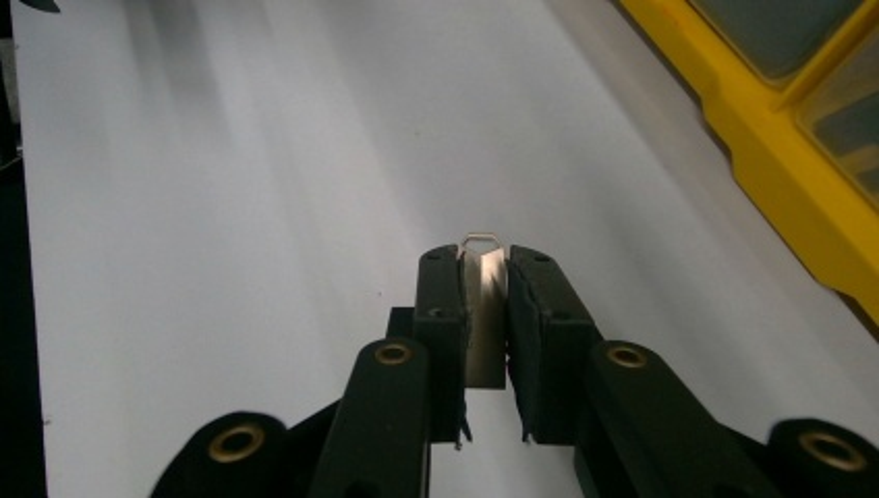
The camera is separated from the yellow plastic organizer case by 152 millimeters.
